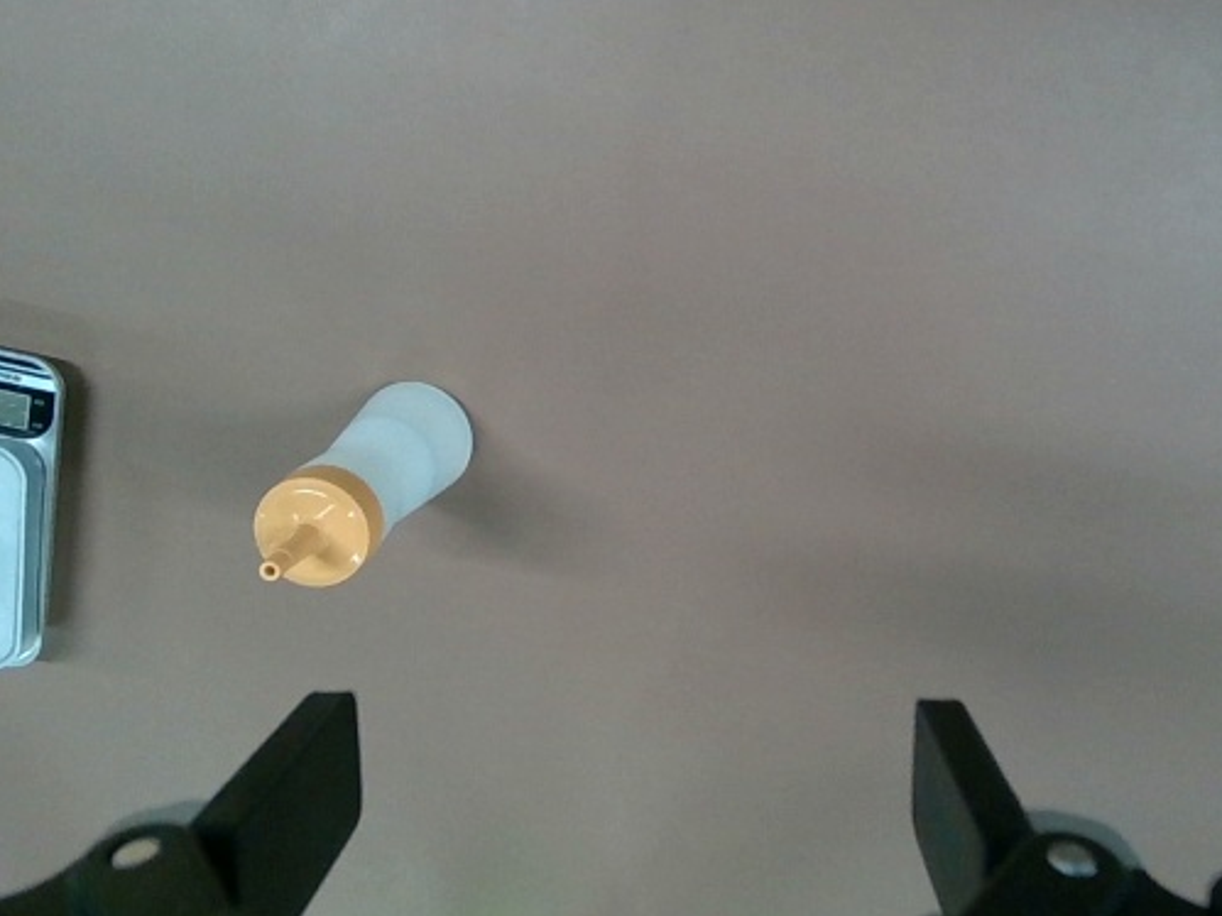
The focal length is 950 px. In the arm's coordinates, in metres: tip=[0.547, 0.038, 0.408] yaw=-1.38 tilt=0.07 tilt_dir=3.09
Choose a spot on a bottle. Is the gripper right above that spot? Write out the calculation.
Bottle: at (322, 522)
Where the gripper would land: (692, 349)
Offset right in the picture ≈ -0.163 m
Offset up in the picture ≈ -0.052 m
Picture right, in the arm's axes = (cos(yaw), sin(yaw)) = (cos(-1.38), sin(-1.38)) = (0.190, -0.982)
Picture up, in the arm's axes = (-sin(yaw), cos(yaw)) = (0.982, 0.190)
Move = offset right · picture right + offset up · picture up = -0.163 · (0.190, -0.982) + (-0.052) · (0.982, 0.190) = (-0.082, 0.150) m
Goal = tip + move = (0.547, 0.038) + (-0.082, 0.150) = (0.465, 0.188) m
Length of the move = √((-0.082)² + 0.150²) = 0.171 m
Lined up (within 0.02 m)? 0.171 ≥ 0.02, so no
